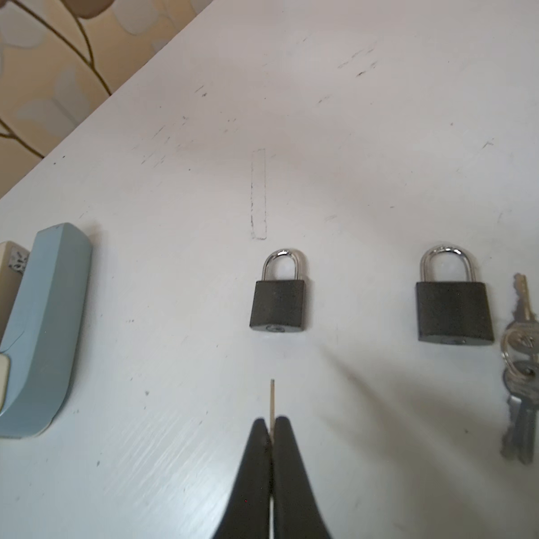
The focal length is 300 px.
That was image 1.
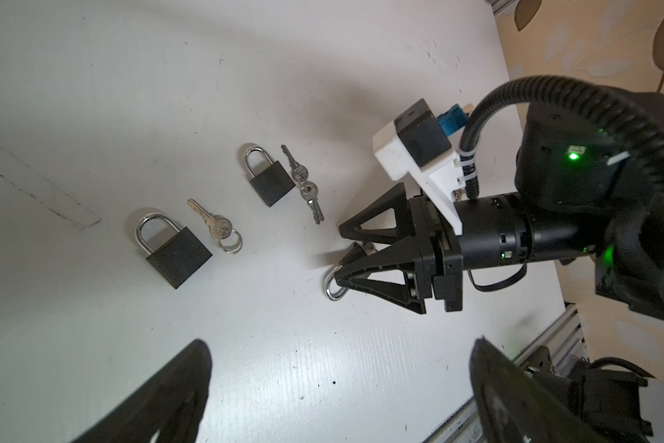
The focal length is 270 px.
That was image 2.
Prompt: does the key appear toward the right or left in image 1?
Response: right

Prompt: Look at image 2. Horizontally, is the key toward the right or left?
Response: left

